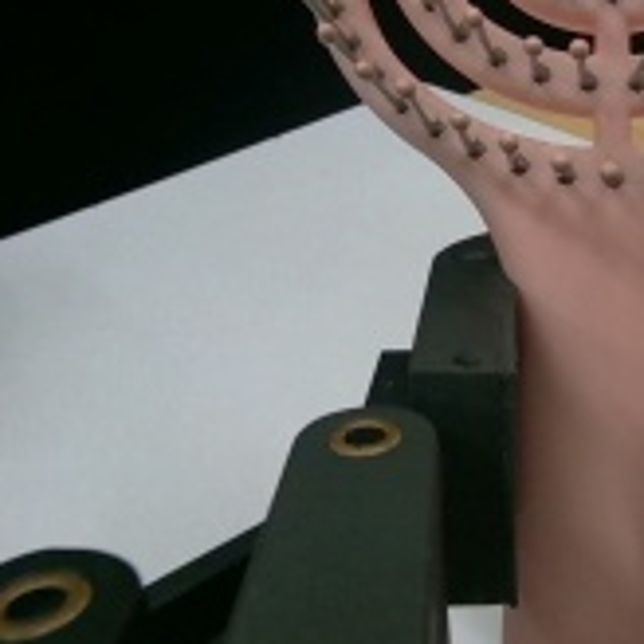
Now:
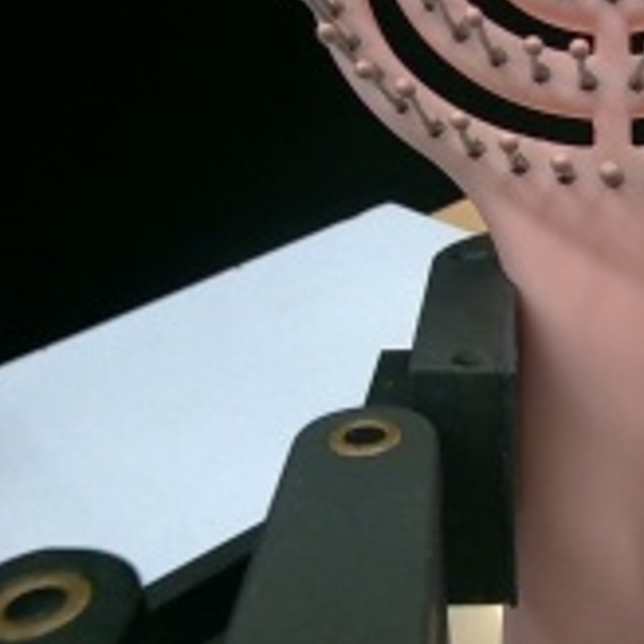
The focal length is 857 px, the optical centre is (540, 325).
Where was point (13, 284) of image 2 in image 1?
[58, 152]
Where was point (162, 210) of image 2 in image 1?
[199, 86]
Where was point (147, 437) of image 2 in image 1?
[203, 282]
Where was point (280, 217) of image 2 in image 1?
[311, 100]
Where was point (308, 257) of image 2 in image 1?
[345, 130]
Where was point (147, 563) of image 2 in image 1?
[213, 383]
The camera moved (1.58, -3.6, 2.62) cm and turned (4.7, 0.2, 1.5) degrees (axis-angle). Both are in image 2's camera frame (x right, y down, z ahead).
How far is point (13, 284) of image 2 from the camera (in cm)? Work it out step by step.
Same point in image 1: (58, 152)
Lens distortion: small
Corrected for the turn = (58, 152) rotated by (-4.7, -0.2, -1.5) degrees = (57, 236)
Parallax in y = 236 - 284 = -48 px
Pixels from centre = 236 - 325 = -89 px
Depth = (focal length * move down - pixels from centre * move ahead) / parallax = (857 * (-3.6) - (-89) * 2.62) / (-48) = (-3085.2 - (-233.18)) / (-48) = -2852.02 / (-48) = 59.4 cm
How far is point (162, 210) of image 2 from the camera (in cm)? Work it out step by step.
Same point in image 1: (199, 86)
Lens distortion: small
Corrected for the turn = (199, 86) rotated by (-4.7, -0.2, -1.5) degrees = (197, 169)
Parallax in y = 169 - 210 = -41 px
Pixels from centre = 169 - 325 = -156 px
Depth = (focal length * move down - pixels from centre * move ahead) / parallax = (857 * (-3.6) - (-156) * 2.62) / (-41) = (-3085.2 - (-408.72)) / (-41) = -2676.48 / (-41) = 65.3 cm
